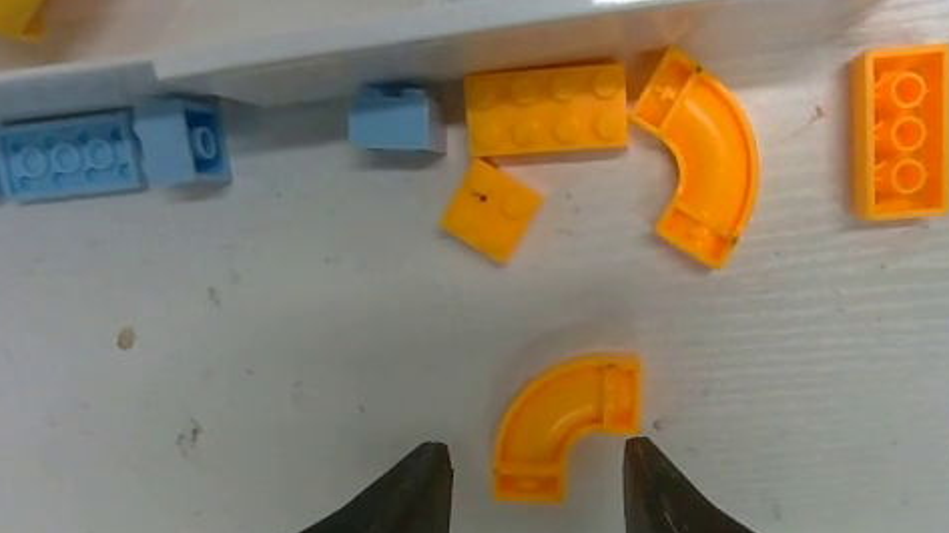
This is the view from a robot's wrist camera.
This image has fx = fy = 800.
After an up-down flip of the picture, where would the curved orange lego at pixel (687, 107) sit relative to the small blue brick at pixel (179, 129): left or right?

right

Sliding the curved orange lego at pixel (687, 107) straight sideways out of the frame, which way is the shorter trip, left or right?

right

